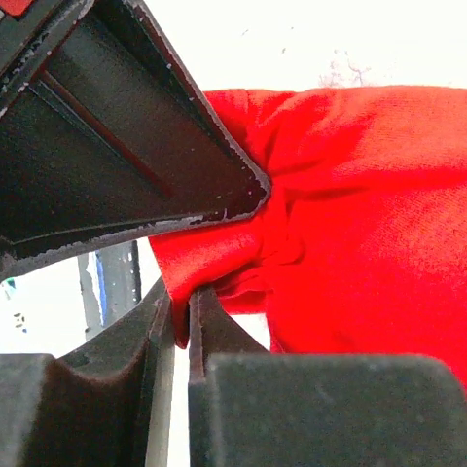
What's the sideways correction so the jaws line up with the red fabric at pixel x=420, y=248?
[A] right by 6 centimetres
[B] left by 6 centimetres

A

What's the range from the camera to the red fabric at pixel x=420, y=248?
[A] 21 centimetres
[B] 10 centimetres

B

